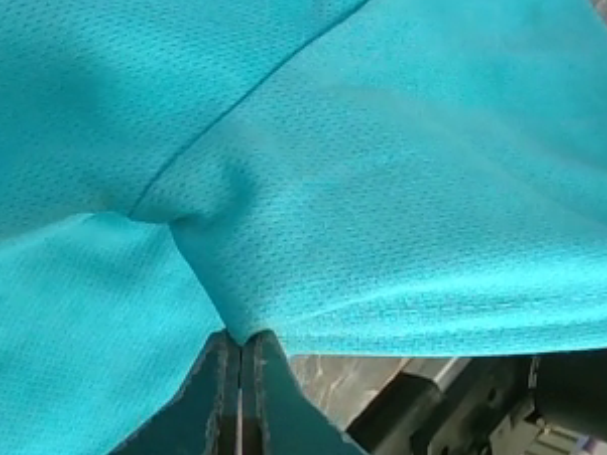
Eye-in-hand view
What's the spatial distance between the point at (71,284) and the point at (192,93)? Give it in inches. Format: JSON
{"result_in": 2}
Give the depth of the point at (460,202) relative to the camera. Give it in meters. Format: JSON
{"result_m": 0.17}
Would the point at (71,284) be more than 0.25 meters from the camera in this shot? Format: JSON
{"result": false}
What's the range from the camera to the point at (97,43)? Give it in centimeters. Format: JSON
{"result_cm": 18}
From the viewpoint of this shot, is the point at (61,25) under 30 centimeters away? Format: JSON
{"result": true}
